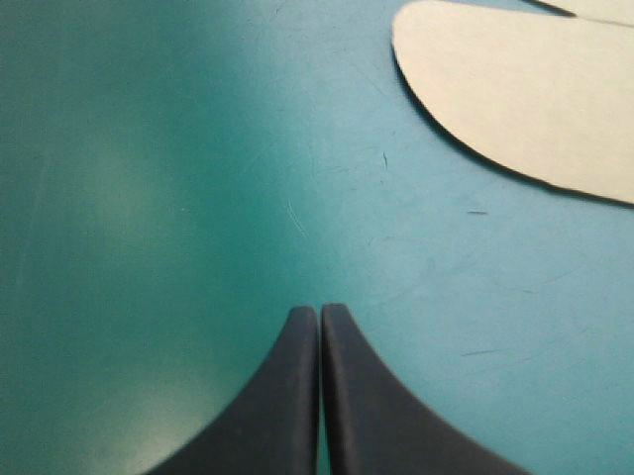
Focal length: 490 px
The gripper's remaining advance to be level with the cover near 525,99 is 15.6 cm.
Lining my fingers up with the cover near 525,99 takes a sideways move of 10.9 cm to the right.
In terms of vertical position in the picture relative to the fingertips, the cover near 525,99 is further up.
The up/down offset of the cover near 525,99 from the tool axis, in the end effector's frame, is 3.7 cm up.
